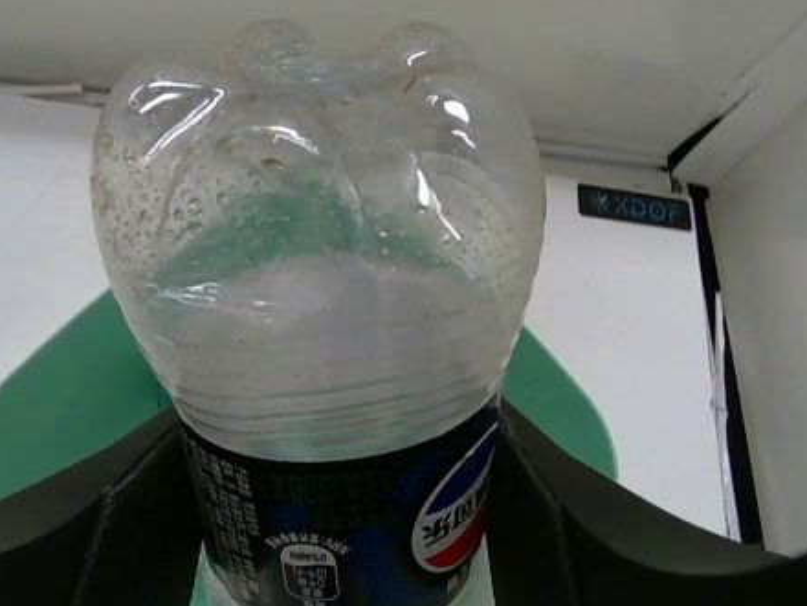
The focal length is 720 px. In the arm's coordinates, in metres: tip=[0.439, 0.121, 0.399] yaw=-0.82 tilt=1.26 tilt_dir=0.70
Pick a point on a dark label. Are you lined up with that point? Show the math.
Dark label: at (345, 540)
Where the gripper would land, going straight down: (347, 406)
Offset right in the picture: about -0.003 m
Offset up in the picture: about -0.029 m
Picture right, in the arm's axes = (cos(yaw), sin(yaw)) = (cos(-0.82), sin(-0.82)) = (0.682, -0.731)
Picture up, in the arm's axes = (-sin(yaw), cos(yaw)) = (0.731, 0.682)
Move = offset right * picture right + offset up * picture up = -0.003 * (0.682, -0.731) + (-0.029) * (0.731, 0.682) = (-0.023, -0.018) m
Target = tip + move = (0.439, 0.121) + (-0.023, -0.018) = (0.416, 0.103) m
Length of the move = sqrt((-0.023)^2 + (-0.018)^2) = 0.029 m
Lined up (within 0.02 m)? 0.029 >= 0.02, so no
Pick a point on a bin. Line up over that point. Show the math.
Bin: at (39, 408)
Where the gripper would land, going straight down: (347, 406)
Offset right in the picture: about -0.105 m
Offset up in the picture: about 0.032 m
Picture right, in the arm's axes = (cos(yaw), sin(yaw)) = (cos(-0.82), sin(-0.82)) = (0.682, -0.731)
Picture up, in the arm's axes = (-sin(yaw), cos(yaw)) = (0.731, 0.682)
Move = offset right * picture right + offset up * picture up = -0.105 * (0.682, -0.731) + 0.032 * (0.731, 0.682) = (-0.048, 0.099) m
Target = tip + move = (0.439, 0.121) + (-0.048, 0.099) = (0.391, 0.220) m
Length of the move = sqrt((-0.048)^2 + 0.099^2) = 0.110 m
Already lined up (within 0.02 m)? 0.110 >= 0.02, so no
